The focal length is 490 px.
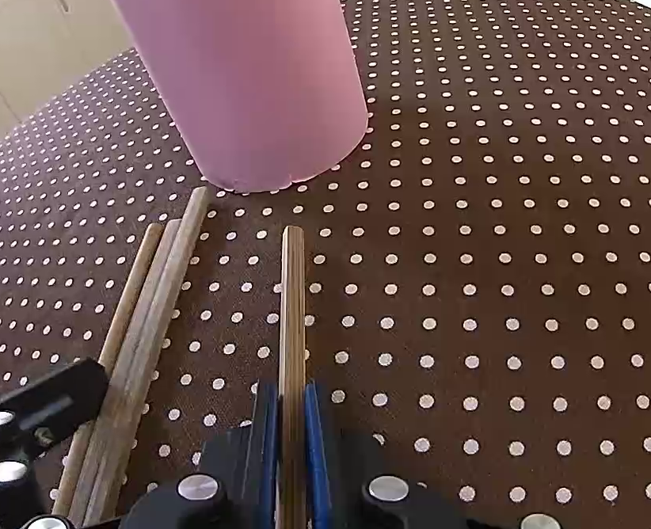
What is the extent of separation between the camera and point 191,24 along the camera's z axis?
0.446 feet

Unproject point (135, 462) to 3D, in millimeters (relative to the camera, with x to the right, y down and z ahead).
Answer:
(-56, 59, 130)

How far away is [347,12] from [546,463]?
0.953 feet

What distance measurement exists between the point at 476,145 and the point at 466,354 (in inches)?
3.59

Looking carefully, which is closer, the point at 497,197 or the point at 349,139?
the point at 497,197

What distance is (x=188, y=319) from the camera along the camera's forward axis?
0.529 feet

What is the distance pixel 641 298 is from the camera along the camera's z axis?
127 millimetres

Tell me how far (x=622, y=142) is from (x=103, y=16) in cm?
202.8

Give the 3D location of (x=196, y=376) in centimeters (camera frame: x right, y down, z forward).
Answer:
(-4.0, 3.5, 14.6)

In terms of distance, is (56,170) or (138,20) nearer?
(138,20)

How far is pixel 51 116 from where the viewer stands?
31.2cm

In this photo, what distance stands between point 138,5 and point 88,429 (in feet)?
0.445

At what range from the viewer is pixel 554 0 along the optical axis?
25.7cm

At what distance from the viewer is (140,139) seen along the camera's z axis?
24.5 centimetres

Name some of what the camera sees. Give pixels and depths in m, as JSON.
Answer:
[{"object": "single chopstick", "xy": [293, 312], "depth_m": 0.142}, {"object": "pink holder", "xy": [242, 58], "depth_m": 0.146}]

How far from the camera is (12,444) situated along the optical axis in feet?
0.312

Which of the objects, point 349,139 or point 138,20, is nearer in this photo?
point 138,20

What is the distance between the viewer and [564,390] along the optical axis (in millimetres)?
117
